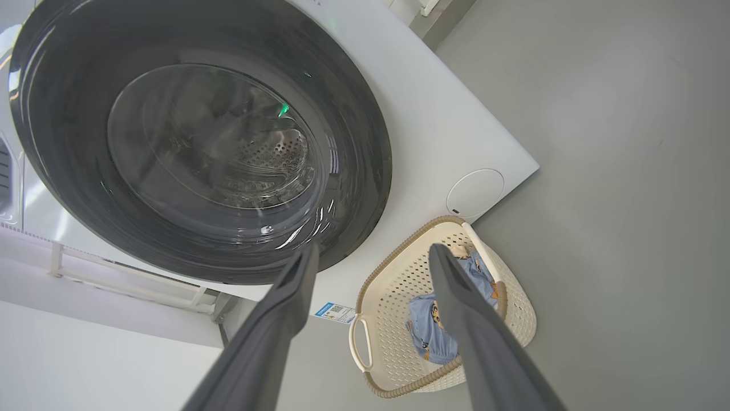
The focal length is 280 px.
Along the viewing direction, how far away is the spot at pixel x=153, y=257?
About 47.4 cm
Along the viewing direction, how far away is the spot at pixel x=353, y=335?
About 51.5 cm
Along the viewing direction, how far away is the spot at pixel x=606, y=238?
About 38.5 cm
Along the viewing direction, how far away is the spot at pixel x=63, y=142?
About 33.0 cm
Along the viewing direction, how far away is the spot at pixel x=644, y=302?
About 32.6 cm
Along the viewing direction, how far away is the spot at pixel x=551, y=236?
About 44.8 cm
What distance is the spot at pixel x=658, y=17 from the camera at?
About 43.5 cm
